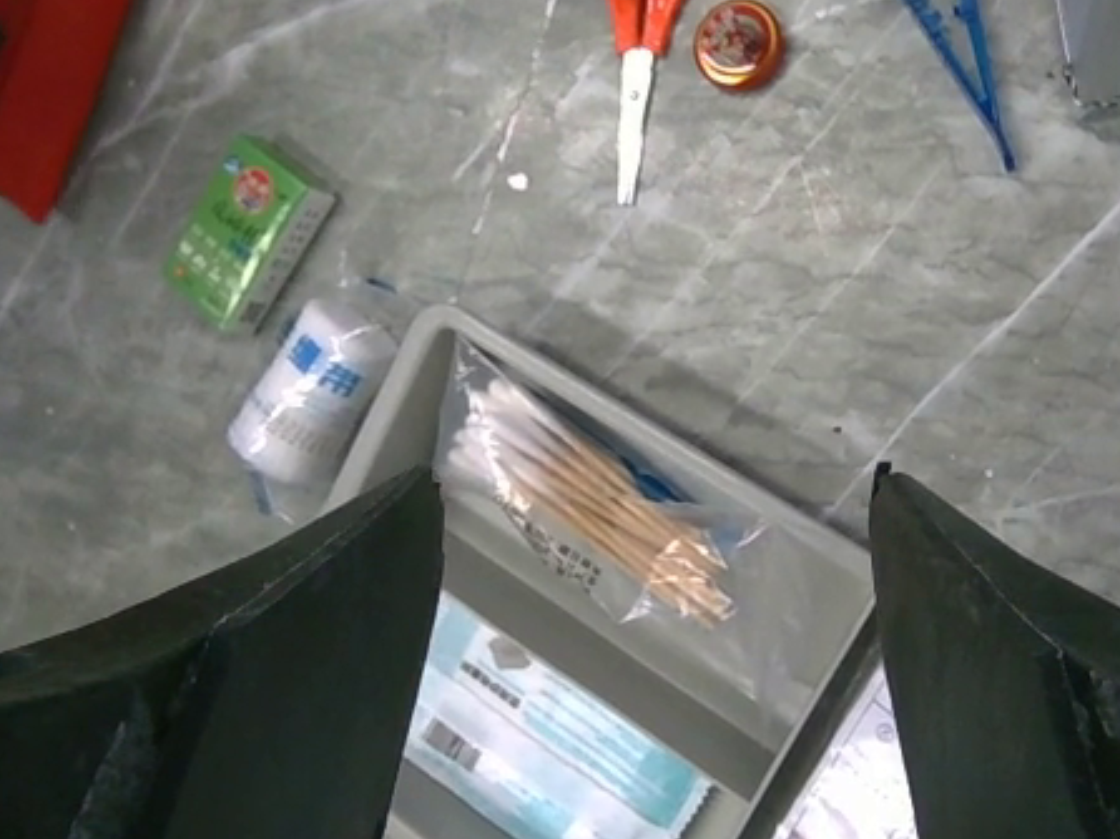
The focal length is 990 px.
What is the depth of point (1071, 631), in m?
0.085
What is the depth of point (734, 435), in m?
0.289
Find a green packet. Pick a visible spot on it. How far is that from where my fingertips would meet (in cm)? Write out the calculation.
Where the fingertips would meet: pixel (653, 493), depth ≈ 14.9 cm
Green packet: pixel (259, 214), depth ≈ 32.0 cm
Ahead = object depth - fingertip depth = 32.0 - 14.9 = 17.1 cm
Right of the fingertips ≈ -13.4 cm
Down from the fingertips ≈ -6.9 cm
Straight-line distance = sqrt(ahead^2 + right^2 + down^2) = sqrt(17.1^2 + (-13.4)^2 + (-6.9)^2) = 22.8 cm
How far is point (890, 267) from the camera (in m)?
0.277
